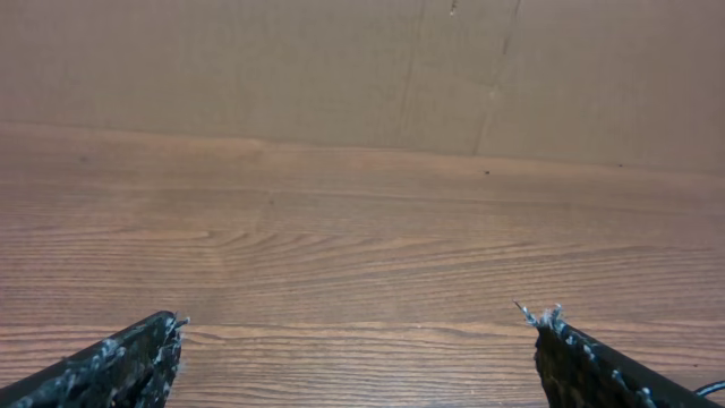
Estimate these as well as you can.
the brown panel at x=341, y=68 depth estimate	0.561 meters.
the surface at x=510, y=93 depth from viewpoint	0.611 meters.
the surface at x=699, y=192 range from camera	0.642 meters.
range to the surface at x=47, y=266	0.319 meters.
which nearer the surface at x=562, y=45 or the surface at x=689, y=269	The surface at x=689, y=269.
dist the surface at x=562, y=45 to the brown panel at x=341, y=68	0.354 meters.
the surface at x=308, y=160 distance from viewpoint	0.557 meters.
the surface at x=698, y=207 camera distance	0.587 meters.
